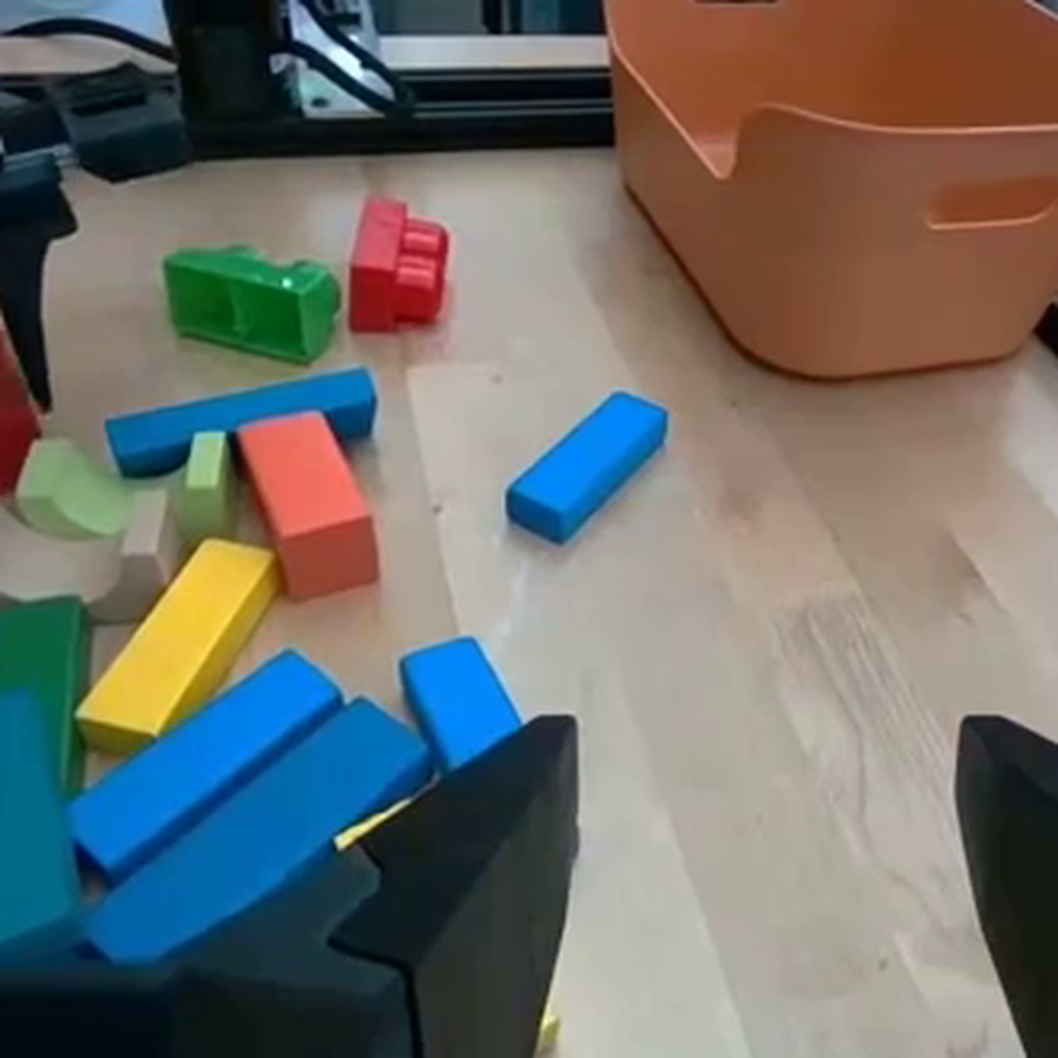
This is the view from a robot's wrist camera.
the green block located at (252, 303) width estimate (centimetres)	3.9
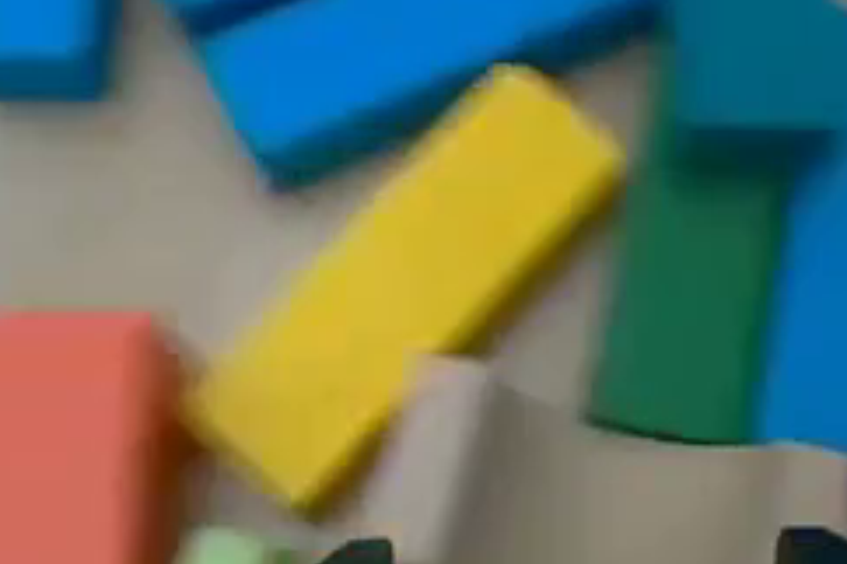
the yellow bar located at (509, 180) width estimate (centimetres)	2.5
